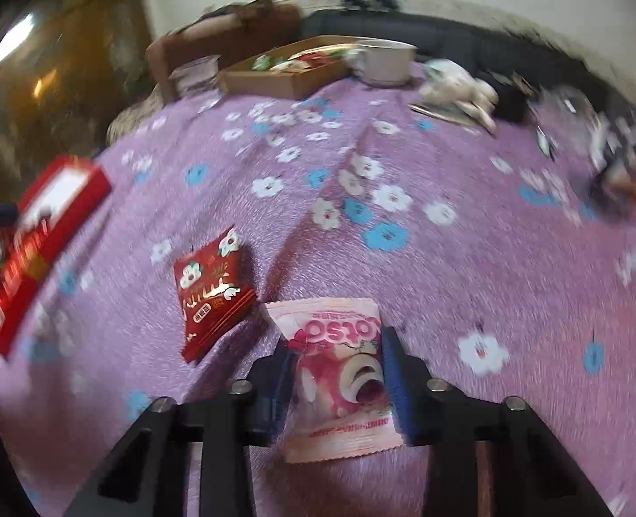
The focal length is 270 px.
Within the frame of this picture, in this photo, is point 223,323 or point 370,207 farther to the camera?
point 370,207

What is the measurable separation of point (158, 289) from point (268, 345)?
0.080 meters

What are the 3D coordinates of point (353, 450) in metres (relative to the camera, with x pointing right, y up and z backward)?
(0.013, -0.074, -0.085)

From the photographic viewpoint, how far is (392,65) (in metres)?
0.293

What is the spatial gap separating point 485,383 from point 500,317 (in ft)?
0.117

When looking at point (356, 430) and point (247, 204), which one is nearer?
point (356, 430)

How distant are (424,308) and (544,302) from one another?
7.6cm

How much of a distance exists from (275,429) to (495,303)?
11.9 cm

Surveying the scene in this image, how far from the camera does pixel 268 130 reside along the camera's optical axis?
23.6 cm

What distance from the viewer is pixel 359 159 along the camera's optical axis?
0.192 m

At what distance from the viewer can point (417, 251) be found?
0.140 metres

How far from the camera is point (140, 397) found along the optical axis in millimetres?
104

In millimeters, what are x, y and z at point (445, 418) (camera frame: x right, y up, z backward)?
(34, -43, -58)

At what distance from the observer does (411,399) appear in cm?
6.9

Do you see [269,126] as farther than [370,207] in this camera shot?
Yes

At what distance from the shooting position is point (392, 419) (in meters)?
0.090

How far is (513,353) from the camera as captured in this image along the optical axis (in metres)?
0.100

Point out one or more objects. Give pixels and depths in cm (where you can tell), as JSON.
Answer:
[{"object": "pink snack packet", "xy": [339, 370], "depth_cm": 9.7}, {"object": "red snack packet", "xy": [213, 290], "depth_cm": 12.3}, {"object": "red tray", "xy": [43, 231]}]
